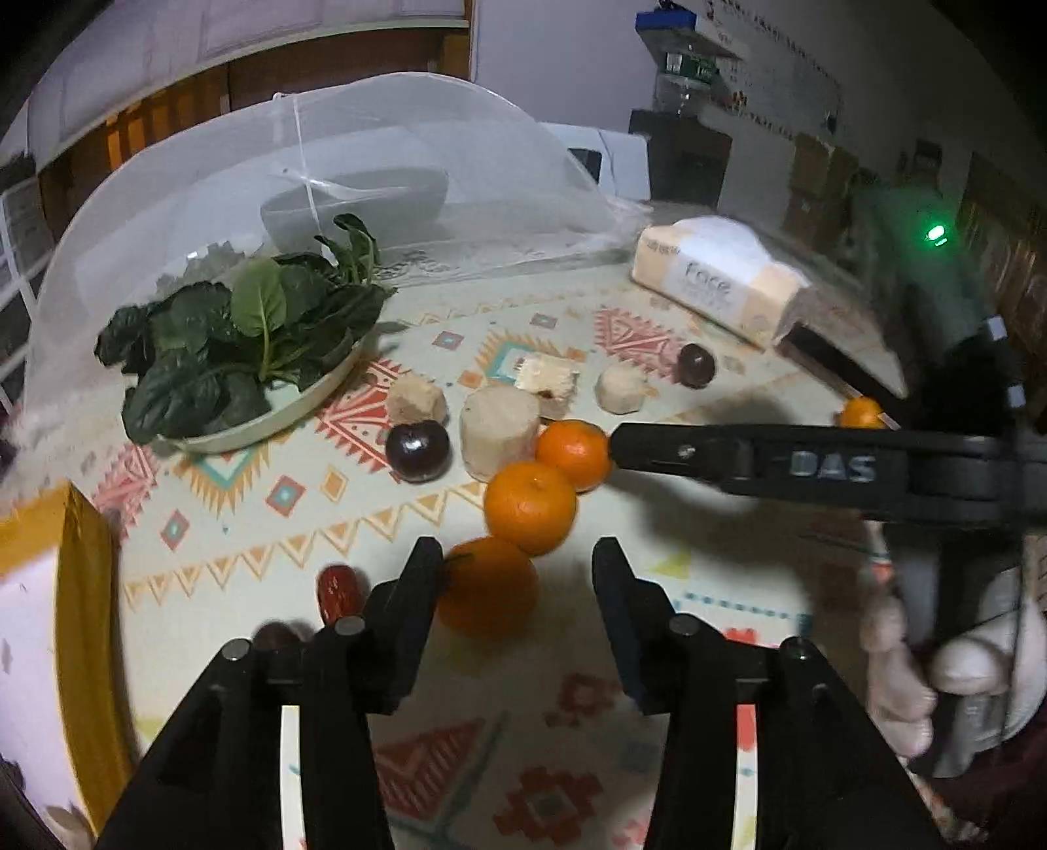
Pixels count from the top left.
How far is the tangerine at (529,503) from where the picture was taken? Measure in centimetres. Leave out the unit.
14

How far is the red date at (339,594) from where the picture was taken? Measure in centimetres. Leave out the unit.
12

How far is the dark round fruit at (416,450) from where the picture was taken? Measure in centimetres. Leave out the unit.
17

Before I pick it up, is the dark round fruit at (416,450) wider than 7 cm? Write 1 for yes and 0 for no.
0

